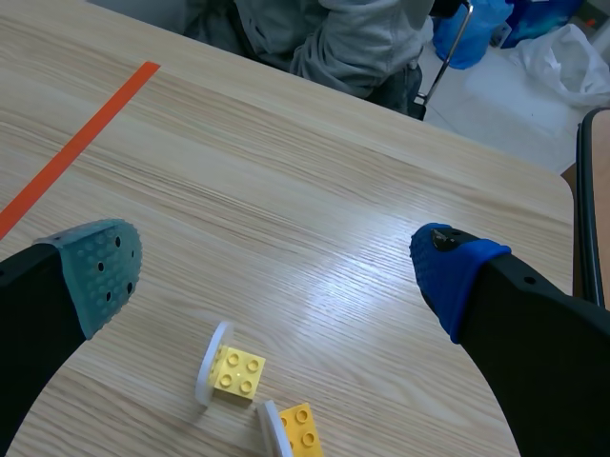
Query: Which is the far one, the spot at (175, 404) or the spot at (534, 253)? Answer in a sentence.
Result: Comparing the spot at (534, 253) and the spot at (175, 404), the more distant object is the spot at (534, 253).
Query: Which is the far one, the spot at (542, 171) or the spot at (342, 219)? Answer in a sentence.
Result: Comparing the spot at (342, 219) and the spot at (542, 171), the more distant object is the spot at (542, 171).
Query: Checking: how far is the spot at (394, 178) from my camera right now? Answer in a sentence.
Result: In this image, the depth of the spot at (394, 178) is roughly 16.6 inches.
